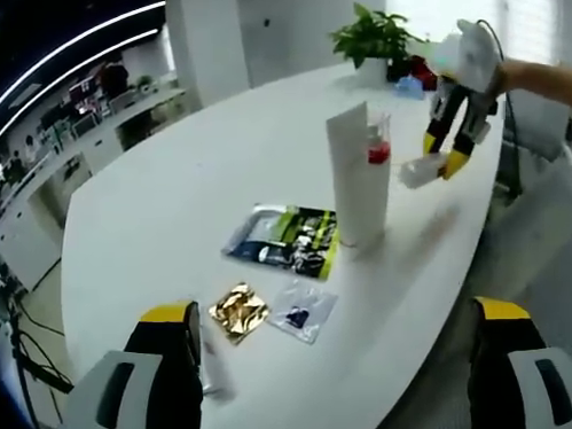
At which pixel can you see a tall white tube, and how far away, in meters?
(355, 179), 0.216 meters

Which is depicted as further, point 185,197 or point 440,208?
point 185,197

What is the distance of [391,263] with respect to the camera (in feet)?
0.92

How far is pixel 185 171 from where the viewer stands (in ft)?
1.90

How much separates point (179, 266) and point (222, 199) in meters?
0.16

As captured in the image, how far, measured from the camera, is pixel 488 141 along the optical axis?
0.44 metres

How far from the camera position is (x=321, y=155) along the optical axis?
1.638 ft

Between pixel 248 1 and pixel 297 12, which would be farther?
pixel 248 1

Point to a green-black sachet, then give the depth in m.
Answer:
(281, 239), 0.345 m

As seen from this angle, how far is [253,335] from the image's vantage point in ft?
0.82

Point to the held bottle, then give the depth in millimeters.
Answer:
[416, 172], 248 millimeters

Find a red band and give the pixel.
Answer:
[378,151]

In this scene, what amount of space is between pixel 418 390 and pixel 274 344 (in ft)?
0.53

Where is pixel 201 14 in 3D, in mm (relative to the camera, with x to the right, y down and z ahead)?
(-1018, -2038, 1797)

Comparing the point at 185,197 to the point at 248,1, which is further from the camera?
the point at 248,1

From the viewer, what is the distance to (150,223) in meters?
0.45

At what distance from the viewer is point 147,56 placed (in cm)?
380.0

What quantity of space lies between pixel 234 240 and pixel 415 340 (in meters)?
0.28

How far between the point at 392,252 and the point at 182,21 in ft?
9.21

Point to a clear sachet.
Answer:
(302, 314)

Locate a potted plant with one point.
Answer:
[378, 38]

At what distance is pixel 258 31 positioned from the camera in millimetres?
2554

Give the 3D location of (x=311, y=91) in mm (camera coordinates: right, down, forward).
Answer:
(92, -516, 925)
